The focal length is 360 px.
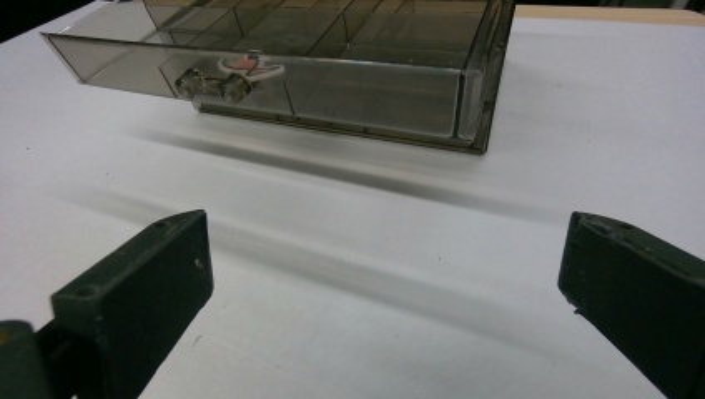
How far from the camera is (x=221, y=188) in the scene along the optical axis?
23.7cm

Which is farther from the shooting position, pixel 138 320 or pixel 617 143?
pixel 617 143

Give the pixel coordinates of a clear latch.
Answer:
(203, 82)

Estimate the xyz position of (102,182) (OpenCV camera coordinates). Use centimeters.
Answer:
(-17.7, -1.2, 25.5)

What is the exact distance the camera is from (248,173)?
0.244m

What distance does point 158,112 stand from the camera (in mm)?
312

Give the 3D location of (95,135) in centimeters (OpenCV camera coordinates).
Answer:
(-21.3, -5.3, 29.8)

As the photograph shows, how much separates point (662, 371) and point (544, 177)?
164mm

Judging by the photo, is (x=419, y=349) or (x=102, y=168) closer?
(x=419, y=349)

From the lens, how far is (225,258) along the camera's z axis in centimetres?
19.8

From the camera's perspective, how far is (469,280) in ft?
0.570

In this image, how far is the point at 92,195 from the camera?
0.807ft

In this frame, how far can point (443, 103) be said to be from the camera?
13.0cm

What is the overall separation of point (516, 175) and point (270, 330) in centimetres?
16.4

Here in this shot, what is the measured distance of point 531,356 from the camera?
0.148 metres

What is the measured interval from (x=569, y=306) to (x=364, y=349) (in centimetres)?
9.3

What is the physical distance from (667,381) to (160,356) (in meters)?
0.095

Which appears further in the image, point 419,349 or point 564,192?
point 564,192
